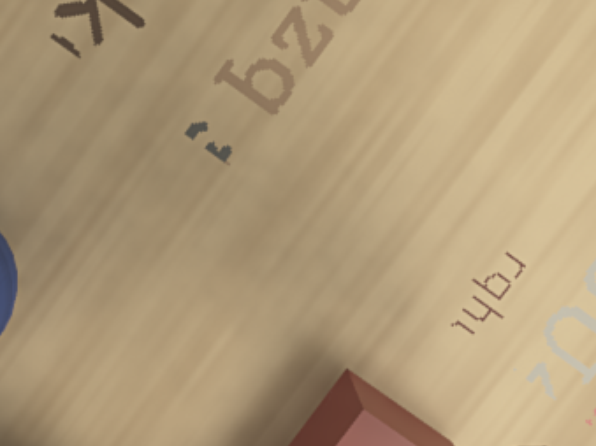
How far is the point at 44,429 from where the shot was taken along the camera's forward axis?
15.5 cm

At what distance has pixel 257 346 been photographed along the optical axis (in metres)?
0.156

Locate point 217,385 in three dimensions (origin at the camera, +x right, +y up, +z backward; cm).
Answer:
(-1.8, -3.5, -15.7)

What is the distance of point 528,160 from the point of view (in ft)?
0.505

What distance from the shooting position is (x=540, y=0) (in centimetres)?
14.8

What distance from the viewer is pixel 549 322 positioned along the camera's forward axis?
16.1 cm

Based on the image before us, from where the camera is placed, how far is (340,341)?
6.20 inches

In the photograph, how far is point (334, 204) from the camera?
15.2 centimetres

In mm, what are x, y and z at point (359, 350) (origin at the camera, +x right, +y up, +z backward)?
(13, -27, -158)

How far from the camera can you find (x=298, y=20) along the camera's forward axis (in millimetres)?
143

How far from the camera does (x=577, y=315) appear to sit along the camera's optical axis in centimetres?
16.1
